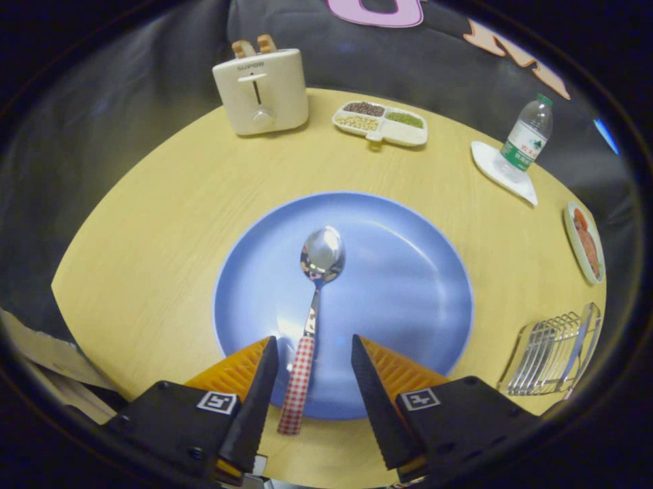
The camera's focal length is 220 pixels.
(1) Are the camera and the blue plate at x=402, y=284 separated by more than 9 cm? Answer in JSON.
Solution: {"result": true}
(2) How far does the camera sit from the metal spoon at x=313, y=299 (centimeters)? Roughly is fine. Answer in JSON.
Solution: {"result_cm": 17}
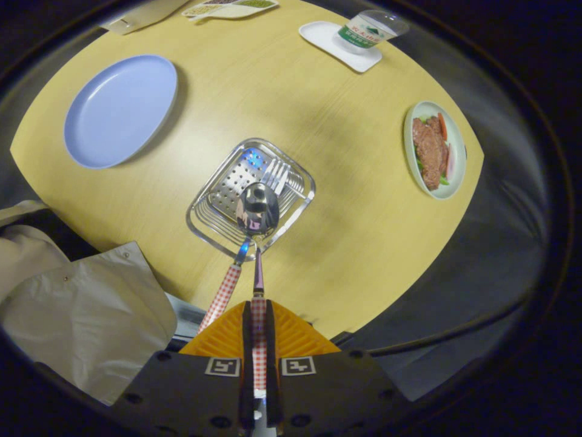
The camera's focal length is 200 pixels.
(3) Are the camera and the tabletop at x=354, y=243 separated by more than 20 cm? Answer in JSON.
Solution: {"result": true}
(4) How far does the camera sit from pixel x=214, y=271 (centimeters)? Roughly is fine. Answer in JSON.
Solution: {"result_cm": 29}
